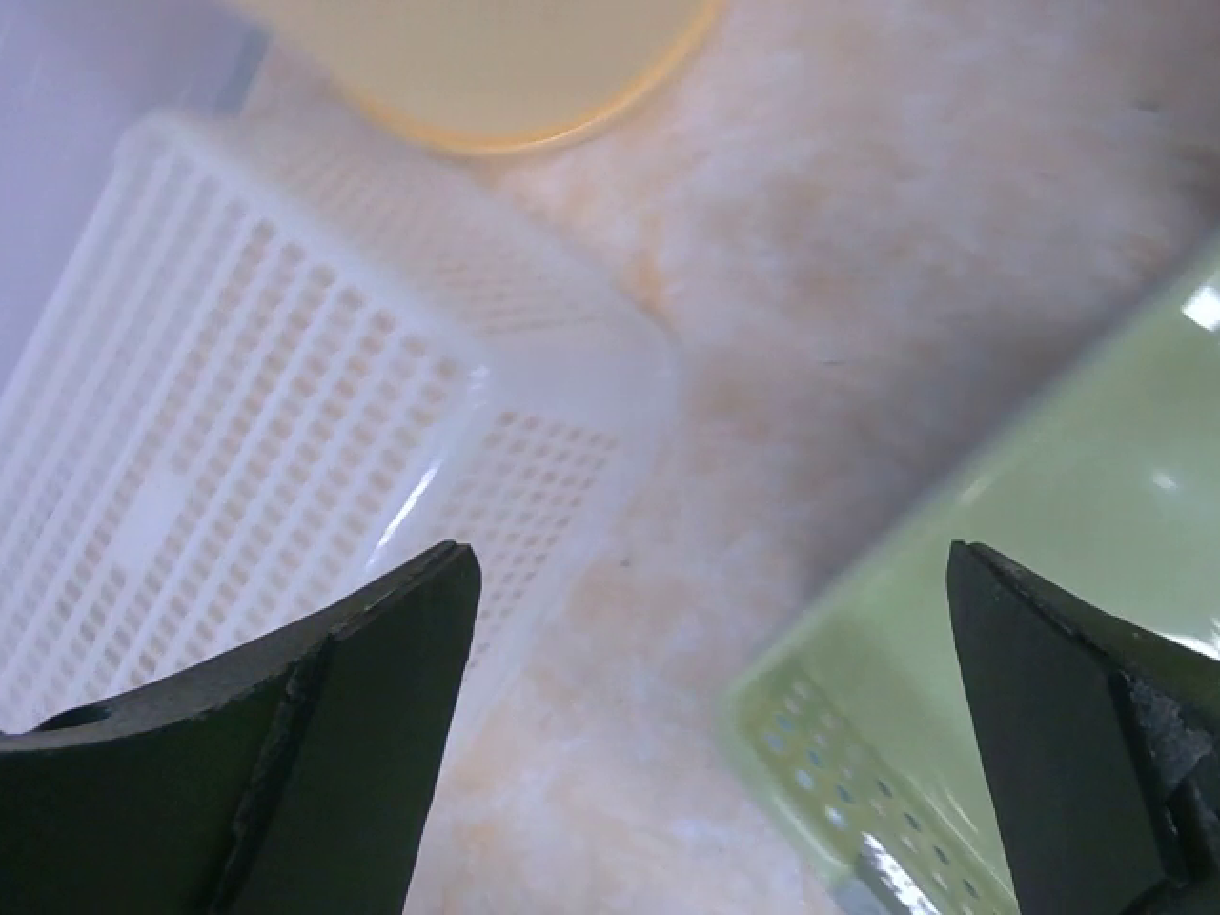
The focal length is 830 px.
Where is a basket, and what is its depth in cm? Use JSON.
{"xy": [334, 361], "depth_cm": 29.8}
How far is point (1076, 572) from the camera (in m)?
0.329
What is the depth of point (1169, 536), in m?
0.320
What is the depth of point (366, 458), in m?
0.295
